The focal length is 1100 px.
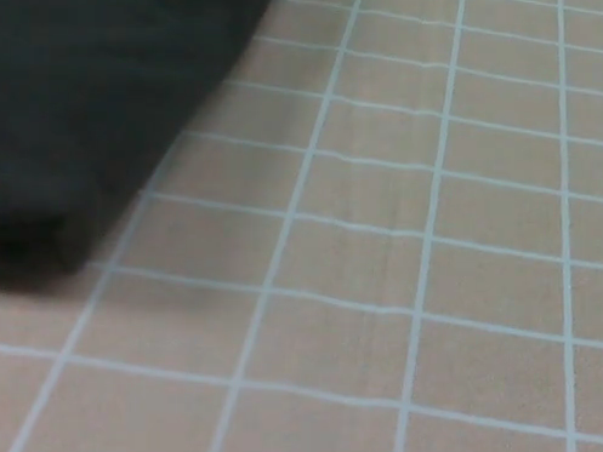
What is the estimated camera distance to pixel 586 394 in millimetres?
317

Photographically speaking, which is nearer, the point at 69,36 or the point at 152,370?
the point at 152,370

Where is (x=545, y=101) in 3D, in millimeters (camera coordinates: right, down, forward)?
(99, -52, 443)

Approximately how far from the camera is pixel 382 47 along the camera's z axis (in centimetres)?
46.5

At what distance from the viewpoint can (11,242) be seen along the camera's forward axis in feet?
1.111

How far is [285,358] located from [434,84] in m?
0.167

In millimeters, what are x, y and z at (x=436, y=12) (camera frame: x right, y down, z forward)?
(60, -97, 495)

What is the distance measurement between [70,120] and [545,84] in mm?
196

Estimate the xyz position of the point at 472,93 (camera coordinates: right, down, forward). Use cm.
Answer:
(6.9, -5.4, 44.2)

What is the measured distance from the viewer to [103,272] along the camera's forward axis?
34.7cm

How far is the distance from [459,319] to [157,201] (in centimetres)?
10.7

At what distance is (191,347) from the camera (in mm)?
324

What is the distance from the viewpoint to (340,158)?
0.401 m

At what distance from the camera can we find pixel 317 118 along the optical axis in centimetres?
42.0

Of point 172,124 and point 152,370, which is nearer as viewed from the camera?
point 152,370

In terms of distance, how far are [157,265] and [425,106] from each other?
137mm

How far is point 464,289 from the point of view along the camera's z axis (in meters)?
0.348

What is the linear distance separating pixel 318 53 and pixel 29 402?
205 mm

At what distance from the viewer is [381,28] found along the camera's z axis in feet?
1.569

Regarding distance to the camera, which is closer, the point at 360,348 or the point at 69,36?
the point at 360,348

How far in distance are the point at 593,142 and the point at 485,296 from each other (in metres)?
0.107
